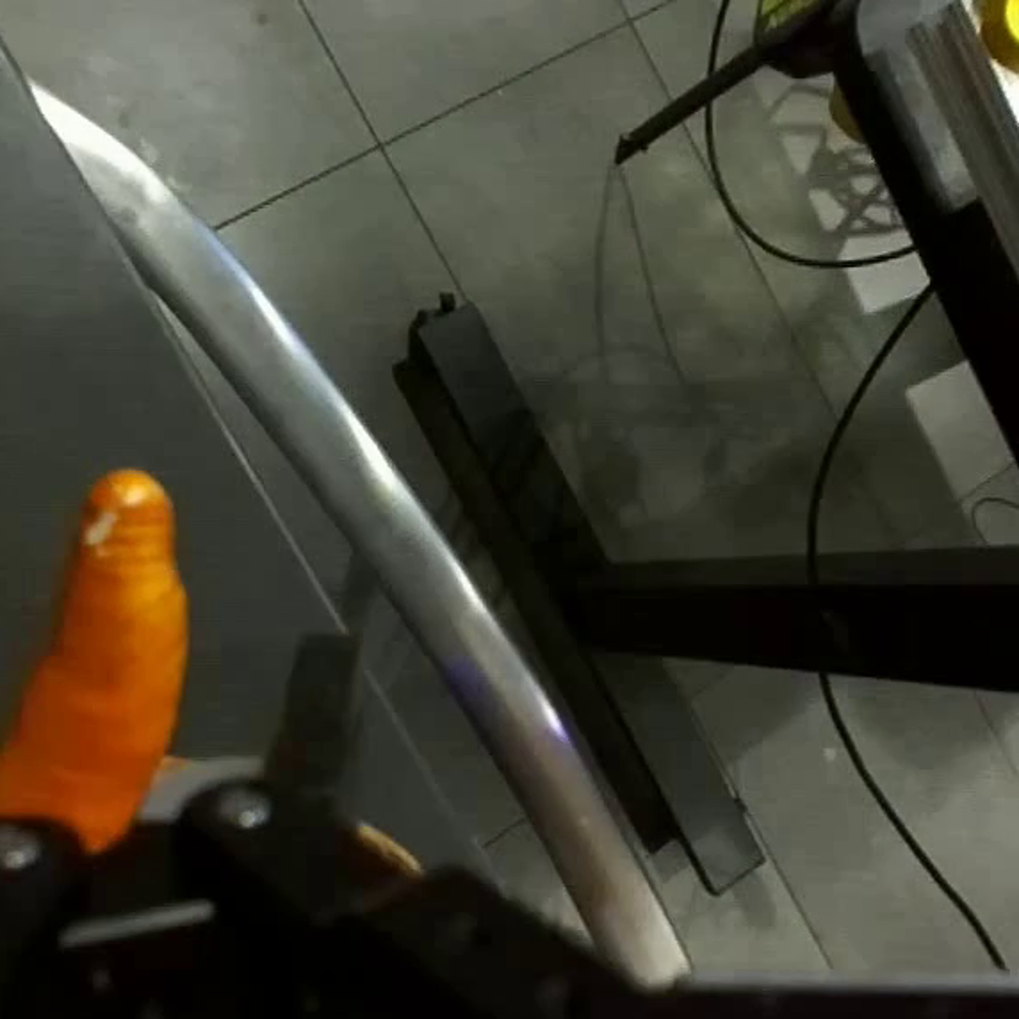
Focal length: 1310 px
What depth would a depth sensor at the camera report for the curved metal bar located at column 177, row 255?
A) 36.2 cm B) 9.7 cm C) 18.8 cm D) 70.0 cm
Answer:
A
